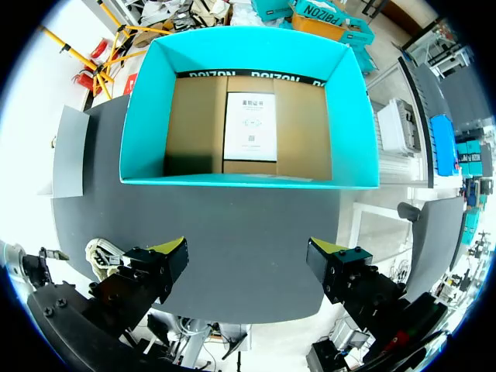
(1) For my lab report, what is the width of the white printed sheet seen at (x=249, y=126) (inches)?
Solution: 4.5in
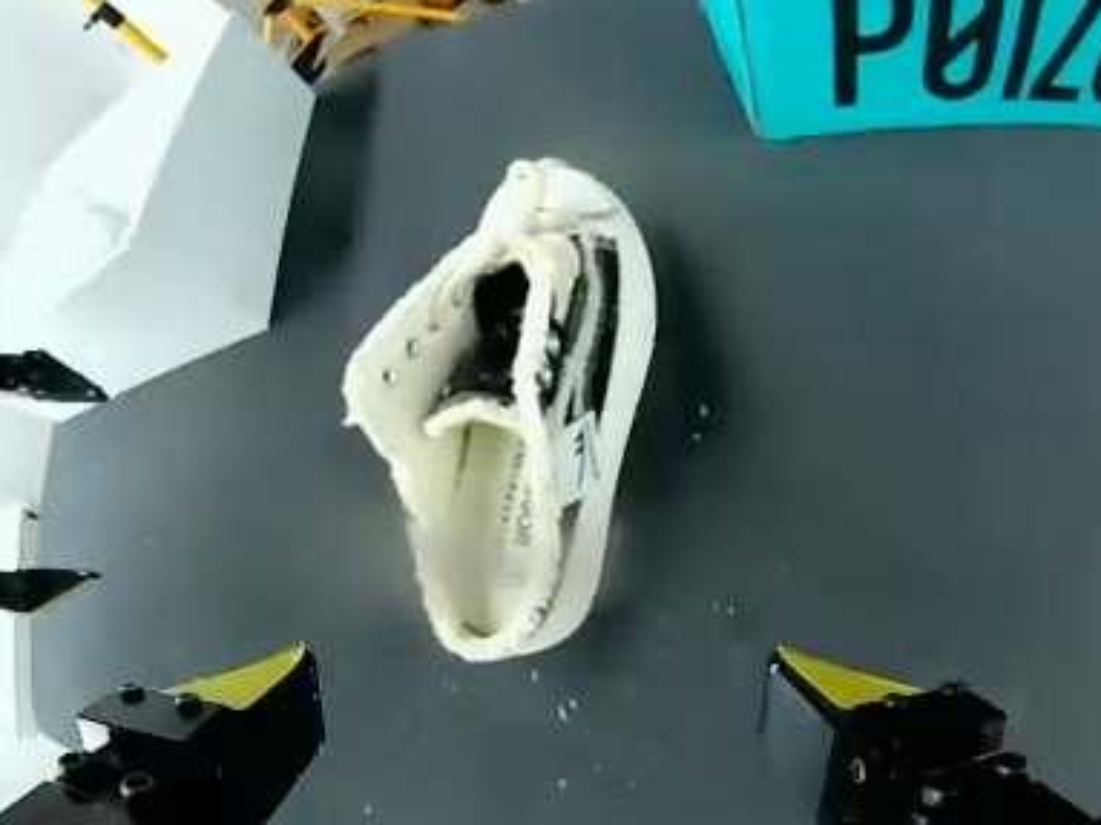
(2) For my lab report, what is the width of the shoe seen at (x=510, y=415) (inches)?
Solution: 5.3in
